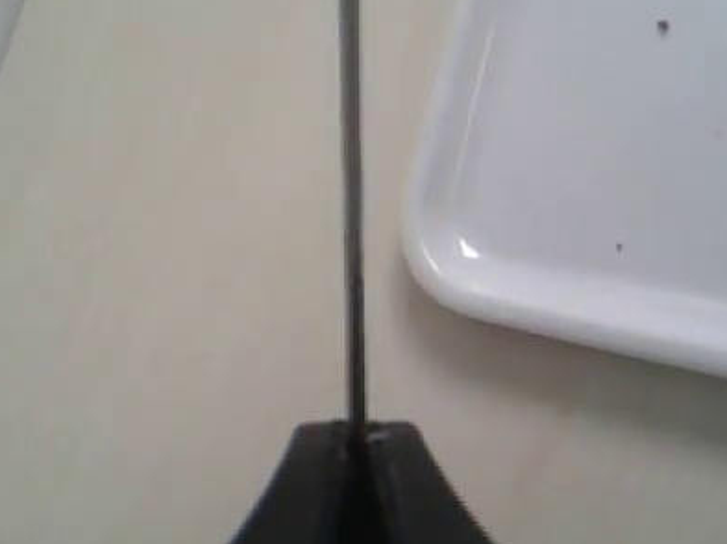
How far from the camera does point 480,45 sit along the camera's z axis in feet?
0.871

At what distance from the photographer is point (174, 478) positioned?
28.8 centimetres

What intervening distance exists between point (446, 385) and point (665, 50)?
105 millimetres

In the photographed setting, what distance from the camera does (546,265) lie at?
0.788 ft

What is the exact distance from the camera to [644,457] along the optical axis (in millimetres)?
218

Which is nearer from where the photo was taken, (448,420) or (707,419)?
(707,419)

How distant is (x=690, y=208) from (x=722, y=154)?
0.049 feet

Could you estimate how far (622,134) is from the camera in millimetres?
239

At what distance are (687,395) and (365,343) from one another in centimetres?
9.0

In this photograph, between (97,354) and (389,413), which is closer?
(389,413)

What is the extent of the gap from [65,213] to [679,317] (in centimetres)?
23.2

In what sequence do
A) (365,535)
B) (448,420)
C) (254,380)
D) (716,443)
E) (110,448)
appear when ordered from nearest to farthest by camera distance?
1. (365,535)
2. (716,443)
3. (448,420)
4. (254,380)
5. (110,448)

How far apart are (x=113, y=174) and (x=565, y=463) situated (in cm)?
20.1

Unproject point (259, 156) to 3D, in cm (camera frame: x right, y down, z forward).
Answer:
(-3.5, -3.9, 30.5)

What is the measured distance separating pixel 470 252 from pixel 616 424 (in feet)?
0.195

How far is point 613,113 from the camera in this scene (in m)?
0.242

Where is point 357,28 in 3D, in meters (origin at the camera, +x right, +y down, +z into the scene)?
(-0.002, -0.080, 0.296)

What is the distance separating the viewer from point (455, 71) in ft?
0.866

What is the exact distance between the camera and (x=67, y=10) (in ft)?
1.247

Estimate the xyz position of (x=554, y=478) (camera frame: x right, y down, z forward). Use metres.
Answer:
(0.047, 0.051, 0.228)

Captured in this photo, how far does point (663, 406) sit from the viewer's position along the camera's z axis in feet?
0.717

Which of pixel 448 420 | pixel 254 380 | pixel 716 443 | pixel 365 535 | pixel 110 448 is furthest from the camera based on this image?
pixel 110 448

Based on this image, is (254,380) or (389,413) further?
(254,380)
